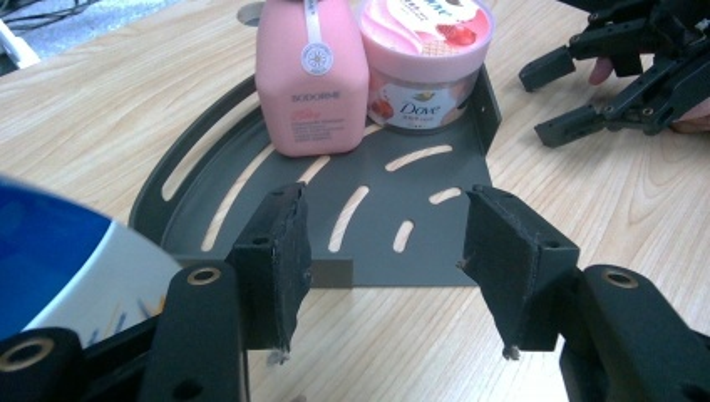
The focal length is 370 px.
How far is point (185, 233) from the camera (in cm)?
23.5
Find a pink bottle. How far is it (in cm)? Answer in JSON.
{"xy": [312, 62], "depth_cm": 20.2}
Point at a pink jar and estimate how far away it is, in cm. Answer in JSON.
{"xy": [424, 36], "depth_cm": 24.0}
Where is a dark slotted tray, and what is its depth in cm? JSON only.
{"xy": [173, 220], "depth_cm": 23.8}
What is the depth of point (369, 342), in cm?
20.1
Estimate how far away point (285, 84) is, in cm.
21.0
